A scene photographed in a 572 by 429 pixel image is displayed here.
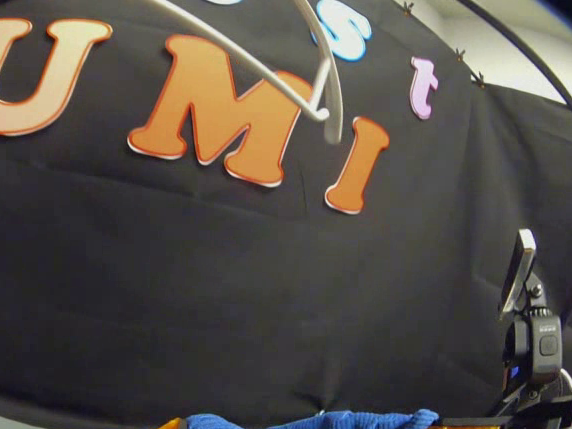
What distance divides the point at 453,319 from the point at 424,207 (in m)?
0.531

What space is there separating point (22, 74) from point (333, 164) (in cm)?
69.8

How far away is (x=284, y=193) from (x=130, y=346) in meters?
0.521

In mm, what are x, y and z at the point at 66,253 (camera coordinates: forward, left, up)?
(505, 419, -74)

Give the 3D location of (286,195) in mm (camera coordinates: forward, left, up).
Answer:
(715, -2, 48)

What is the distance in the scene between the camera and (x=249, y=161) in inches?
26.33

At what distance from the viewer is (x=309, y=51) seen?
0.667 meters

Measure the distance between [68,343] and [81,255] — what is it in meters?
0.237

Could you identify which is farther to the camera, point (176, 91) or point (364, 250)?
point (364, 250)

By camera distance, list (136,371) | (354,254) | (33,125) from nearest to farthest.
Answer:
(33,125), (136,371), (354,254)

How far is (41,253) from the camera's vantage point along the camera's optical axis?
18.90 inches

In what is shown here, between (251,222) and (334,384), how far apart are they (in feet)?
2.261

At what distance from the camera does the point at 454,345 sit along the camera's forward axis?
110.5 cm

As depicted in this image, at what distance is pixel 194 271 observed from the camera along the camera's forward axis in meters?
0.635

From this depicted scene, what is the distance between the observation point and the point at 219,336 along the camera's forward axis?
0.681 metres

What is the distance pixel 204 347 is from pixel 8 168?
0.625 meters

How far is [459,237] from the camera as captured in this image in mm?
948

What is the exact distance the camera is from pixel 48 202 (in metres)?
0.477

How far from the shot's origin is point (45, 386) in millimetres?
482

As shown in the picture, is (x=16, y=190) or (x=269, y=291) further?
(x=269, y=291)

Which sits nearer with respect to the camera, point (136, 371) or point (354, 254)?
point (136, 371)

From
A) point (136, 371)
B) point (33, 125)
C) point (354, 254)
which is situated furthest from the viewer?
point (354, 254)

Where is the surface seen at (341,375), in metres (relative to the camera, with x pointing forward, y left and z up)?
(0.916, -0.214, -0.574)
